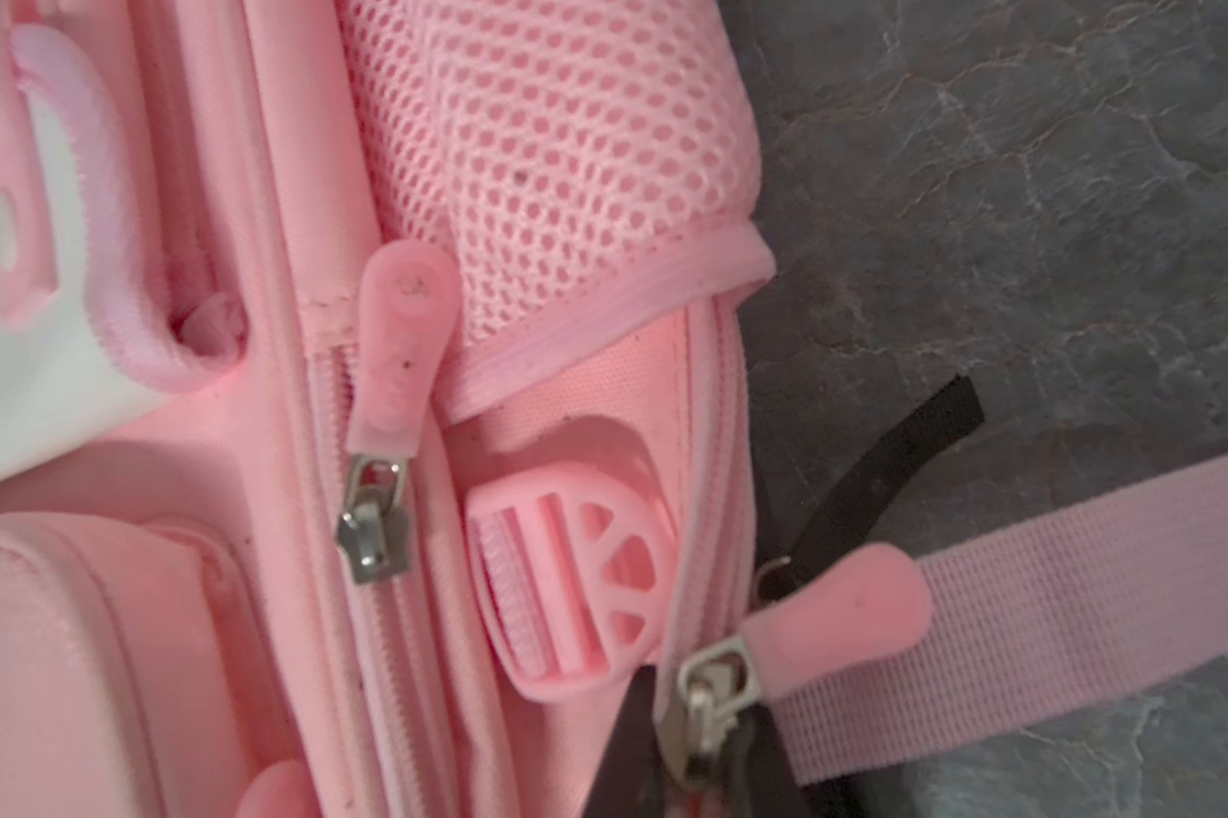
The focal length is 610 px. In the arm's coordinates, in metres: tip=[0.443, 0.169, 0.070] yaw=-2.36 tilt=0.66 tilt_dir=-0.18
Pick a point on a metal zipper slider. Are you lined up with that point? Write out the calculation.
Metal zipper slider: at (703, 710)
Going straight down, the gripper lands at: (788, 599)
Offset right in the image ≈ 0.008 m (as if seen from straight overhead; perspective puts the point's pixel left of the landing spot)
Offset up in the image ≈ 0.006 m (as if seen from straight overhead; perspective puts the point's pixel below the landing spot)
Image right, in the arm's axes = (cos(yaw), sin(yaw)) = (cos(-2.36), sin(-2.36)) = (-0.710, -0.704)
Image up, in the arm's axes = (-sin(yaw), cos(yaw)) = (0.704, -0.710)
Move = offset right × image right + offset up × image up = 0.008 × (-0.710, -0.704) + 0.006 × (0.704, -0.710) = (-0.001, -0.010) m
Target = tip + move = (0.443, 0.169) + (-0.001, -0.010) = (0.442, 0.159) m
Length of the move = √((-0.001)² + (-0.010)²) = 0.010 m
Lined up (within 0.02 m)? 0.010 < 0.02, so yes
